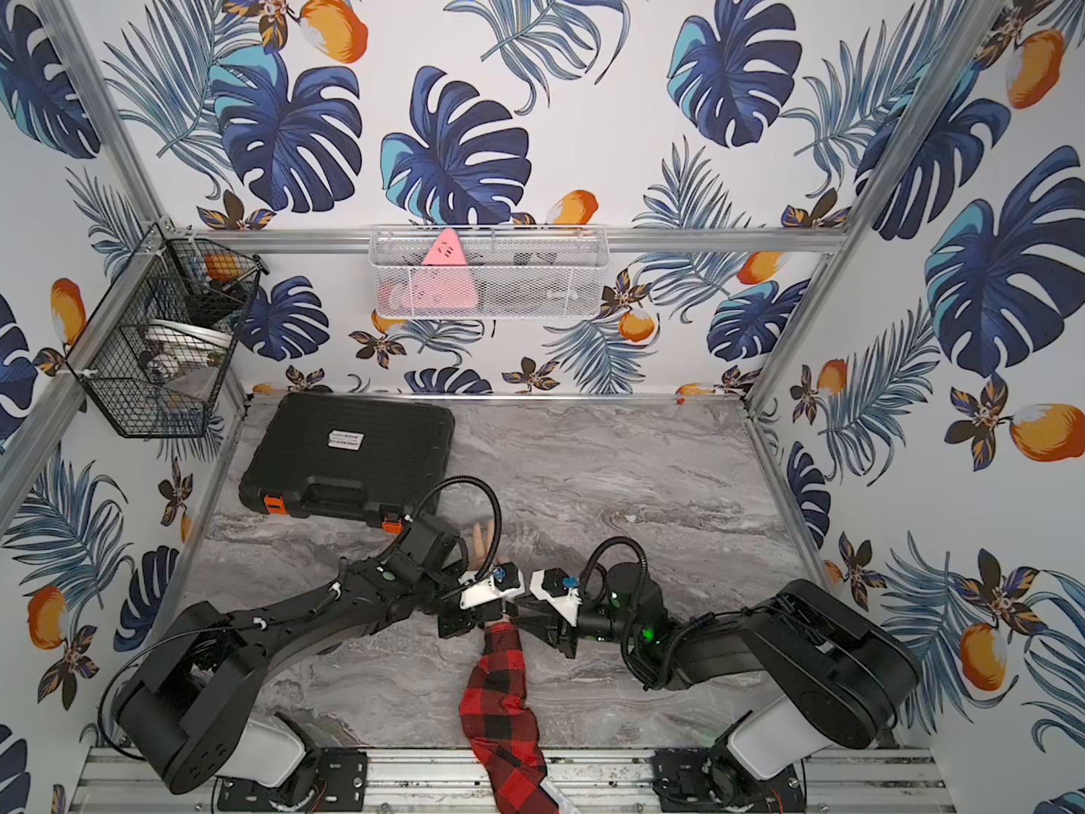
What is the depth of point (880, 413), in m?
0.890
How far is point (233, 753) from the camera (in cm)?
47.5
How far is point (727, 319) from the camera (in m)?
1.115
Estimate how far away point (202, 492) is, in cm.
112.5
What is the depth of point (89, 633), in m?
0.788
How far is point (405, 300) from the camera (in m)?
0.918
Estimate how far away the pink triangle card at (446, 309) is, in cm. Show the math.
Edges: (416, 309), (475, 309)
True size ≈ 10.0 cm
Apparent size = 475 - 416 = 59 px
Focal length ≈ 540 px
Depth = focal length · true size / apparent size = 540 · 10.0 / 59 = 91.5 cm
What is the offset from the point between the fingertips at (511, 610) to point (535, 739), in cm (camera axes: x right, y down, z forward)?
2.9, 16.5, -7.1
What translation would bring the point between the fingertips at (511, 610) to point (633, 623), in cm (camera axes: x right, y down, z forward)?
15.0, -2.1, -13.5
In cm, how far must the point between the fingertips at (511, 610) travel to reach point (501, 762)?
21.0
